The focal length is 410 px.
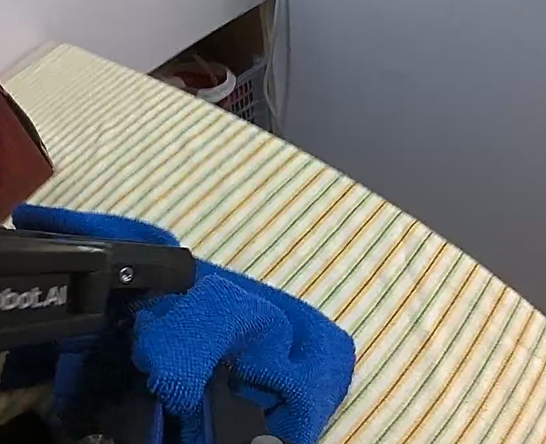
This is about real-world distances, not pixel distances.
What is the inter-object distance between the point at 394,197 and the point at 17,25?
0.61 meters

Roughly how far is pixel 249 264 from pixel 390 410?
0.08 m

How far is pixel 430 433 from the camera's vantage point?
5.24 inches

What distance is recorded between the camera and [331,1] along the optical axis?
1.672ft

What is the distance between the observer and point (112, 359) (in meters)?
0.11

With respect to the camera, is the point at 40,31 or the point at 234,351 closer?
the point at 234,351

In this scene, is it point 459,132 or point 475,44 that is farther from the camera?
point 459,132

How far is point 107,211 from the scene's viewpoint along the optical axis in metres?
0.20

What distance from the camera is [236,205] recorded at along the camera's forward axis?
0.641ft

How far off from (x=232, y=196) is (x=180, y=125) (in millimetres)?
63

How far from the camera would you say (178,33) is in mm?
467

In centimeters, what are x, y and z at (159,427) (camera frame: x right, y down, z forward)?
(-2.3, 4.5, 8.0)

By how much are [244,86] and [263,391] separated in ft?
2.00

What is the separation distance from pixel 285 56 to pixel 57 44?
0.41 meters

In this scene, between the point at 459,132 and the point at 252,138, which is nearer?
the point at 252,138

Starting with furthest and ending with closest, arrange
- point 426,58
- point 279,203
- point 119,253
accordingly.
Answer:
point 426,58 > point 279,203 > point 119,253

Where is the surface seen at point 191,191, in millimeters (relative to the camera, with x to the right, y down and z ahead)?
(-40, -15, 202)

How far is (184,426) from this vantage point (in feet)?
0.30

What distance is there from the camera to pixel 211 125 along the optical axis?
228 millimetres

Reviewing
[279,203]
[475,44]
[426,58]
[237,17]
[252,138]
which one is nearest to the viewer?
[279,203]

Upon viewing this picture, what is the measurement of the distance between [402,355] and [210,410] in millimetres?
93

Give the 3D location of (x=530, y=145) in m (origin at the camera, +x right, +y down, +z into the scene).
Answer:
(0.327, -0.099, 0.441)

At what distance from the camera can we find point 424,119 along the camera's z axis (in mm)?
545
